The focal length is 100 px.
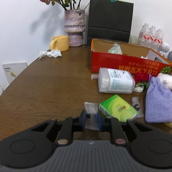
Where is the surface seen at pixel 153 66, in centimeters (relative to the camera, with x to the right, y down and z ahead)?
(23.2, -6.9, 27.9)

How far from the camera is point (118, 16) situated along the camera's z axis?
0.442 m

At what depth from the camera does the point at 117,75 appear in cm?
22.7

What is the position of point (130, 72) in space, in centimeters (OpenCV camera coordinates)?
(15.0, -4.6, 30.6)

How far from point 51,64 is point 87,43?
0.940 ft

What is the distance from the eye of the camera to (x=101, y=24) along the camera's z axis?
48.5cm

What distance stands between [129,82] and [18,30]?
0.944 metres

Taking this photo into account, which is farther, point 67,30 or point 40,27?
point 40,27

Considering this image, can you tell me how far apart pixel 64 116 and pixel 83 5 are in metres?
0.684

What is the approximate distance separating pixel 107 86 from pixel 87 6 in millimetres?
606

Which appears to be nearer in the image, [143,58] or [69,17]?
[143,58]

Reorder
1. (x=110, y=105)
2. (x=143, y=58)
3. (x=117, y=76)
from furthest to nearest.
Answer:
1. (x=143, y=58)
2. (x=117, y=76)
3. (x=110, y=105)

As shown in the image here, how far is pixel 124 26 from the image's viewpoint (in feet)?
1.549

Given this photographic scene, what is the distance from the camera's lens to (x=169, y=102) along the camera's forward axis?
0.542 feet

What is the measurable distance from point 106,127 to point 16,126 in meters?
0.184

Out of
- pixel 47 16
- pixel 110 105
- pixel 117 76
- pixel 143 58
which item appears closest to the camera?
pixel 110 105

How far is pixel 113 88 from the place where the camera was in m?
0.219

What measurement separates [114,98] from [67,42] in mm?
442

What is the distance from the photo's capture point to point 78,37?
563 mm

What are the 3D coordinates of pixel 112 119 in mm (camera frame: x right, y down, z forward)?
(27, 34, 94)

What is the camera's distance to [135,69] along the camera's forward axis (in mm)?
297

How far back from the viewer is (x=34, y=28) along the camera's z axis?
0.619 metres

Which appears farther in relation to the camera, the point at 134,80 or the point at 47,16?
the point at 47,16
